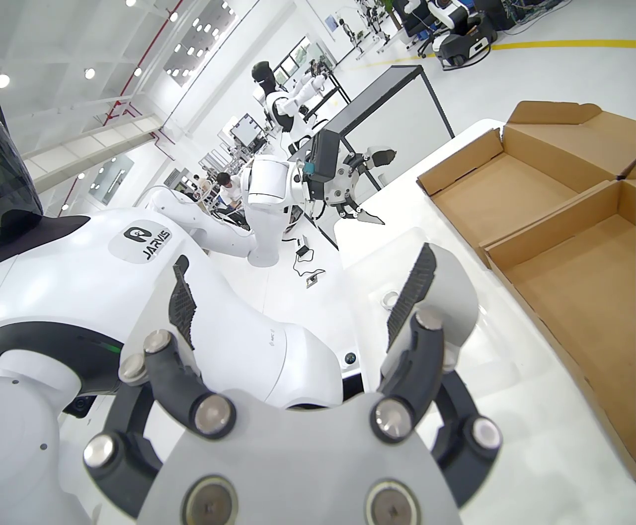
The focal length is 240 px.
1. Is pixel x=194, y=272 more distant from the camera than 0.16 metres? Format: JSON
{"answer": true}
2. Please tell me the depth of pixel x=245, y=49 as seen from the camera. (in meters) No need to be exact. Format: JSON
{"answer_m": 4.5}
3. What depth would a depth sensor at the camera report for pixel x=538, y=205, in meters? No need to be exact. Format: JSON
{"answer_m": 0.4}
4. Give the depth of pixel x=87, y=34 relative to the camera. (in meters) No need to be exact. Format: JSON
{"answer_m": 3.4}
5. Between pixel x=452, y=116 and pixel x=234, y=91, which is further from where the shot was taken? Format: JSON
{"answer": "pixel x=234, y=91"}
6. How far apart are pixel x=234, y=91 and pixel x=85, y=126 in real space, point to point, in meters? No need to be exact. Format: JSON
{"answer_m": 3.2}
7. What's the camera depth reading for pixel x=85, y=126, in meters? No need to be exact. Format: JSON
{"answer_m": 4.7}
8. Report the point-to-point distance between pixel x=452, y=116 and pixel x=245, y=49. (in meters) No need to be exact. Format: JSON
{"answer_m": 4.3}
